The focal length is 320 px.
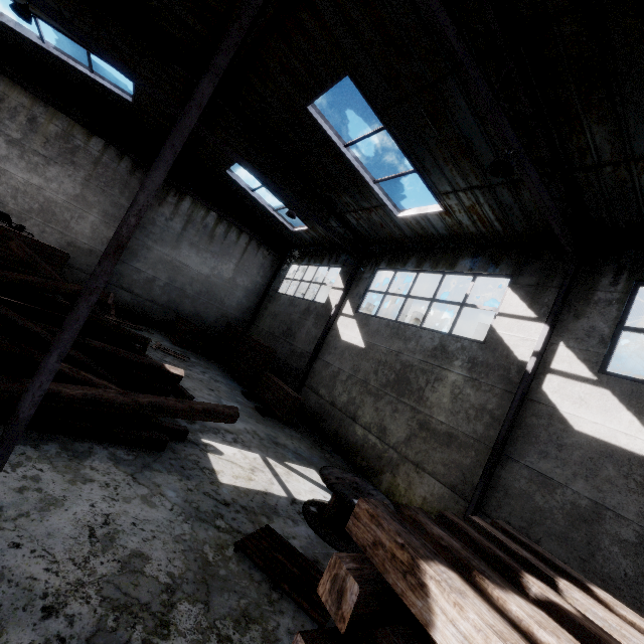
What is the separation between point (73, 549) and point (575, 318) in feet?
30.3

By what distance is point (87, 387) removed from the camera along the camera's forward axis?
4.81 m

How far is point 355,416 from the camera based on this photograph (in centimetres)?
1074

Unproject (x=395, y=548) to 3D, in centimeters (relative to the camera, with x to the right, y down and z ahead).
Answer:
(41, 126, 178)

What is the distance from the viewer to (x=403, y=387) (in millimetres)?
9789

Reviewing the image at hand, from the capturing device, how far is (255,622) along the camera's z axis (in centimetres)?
329

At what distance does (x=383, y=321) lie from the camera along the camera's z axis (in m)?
11.6

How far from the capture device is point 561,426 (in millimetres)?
6508

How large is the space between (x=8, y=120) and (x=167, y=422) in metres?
15.8

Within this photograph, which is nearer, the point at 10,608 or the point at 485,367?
the point at 10,608

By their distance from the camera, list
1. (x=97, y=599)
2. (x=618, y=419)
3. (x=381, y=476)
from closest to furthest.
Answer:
(x=97, y=599)
(x=618, y=419)
(x=381, y=476)

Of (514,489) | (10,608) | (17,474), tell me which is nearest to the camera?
(10,608)

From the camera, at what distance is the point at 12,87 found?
43.8 feet

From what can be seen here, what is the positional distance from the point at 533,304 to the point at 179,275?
16621mm

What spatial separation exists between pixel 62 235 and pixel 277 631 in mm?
17986

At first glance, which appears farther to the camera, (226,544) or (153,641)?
(226,544)

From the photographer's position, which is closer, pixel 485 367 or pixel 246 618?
pixel 246 618

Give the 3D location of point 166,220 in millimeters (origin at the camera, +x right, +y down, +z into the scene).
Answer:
(-8253, -5369, 17094)

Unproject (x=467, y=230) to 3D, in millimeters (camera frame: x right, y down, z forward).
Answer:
(4389, -2749, 9719)

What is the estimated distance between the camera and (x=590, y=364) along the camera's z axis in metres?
6.58

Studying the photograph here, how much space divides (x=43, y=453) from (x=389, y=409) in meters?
8.07

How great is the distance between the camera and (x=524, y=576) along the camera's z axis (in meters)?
2.12

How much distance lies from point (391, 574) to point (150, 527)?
11.1ft
